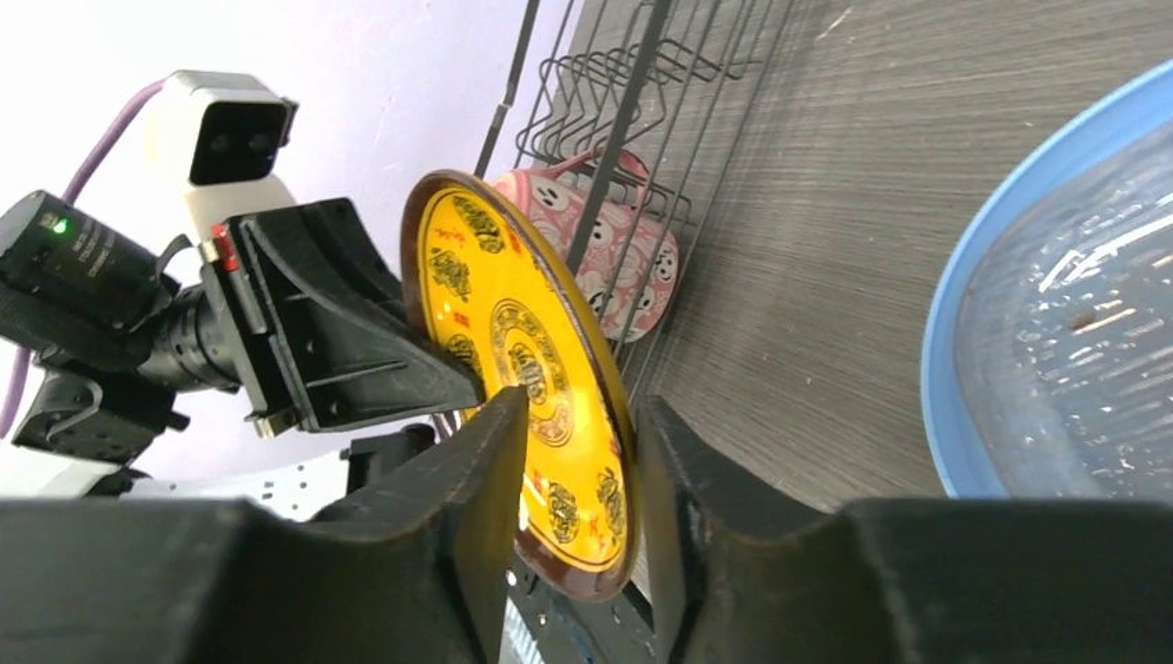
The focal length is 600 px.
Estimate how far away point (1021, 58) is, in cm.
25.5
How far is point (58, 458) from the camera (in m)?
0.339
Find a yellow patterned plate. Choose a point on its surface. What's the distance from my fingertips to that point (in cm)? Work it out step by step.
Where the fingertips would meet: at (577, 401), depth: about 14.9 cm
Yellow patterned plate: at (498, 307), depth: about 21.5 cm
Ahead = object depth - fingertip depth = 21.5 - 14.9 = 6.6 cm
Right of the fingertips: about -3.0 cm
Down from the fingertips: about -2.6 cm
Total distance = sqrt(ahead^2 + right^2 + down^2) = sqrt(6.6^2 + (-3.0)^2 + (-2.6)^2) = 7.7 cm
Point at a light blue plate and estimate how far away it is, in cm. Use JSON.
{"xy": [1134, 109], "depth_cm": 19.4}
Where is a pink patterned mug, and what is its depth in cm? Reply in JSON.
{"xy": [551, 201], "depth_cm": 35.7}
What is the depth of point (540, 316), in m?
0.192
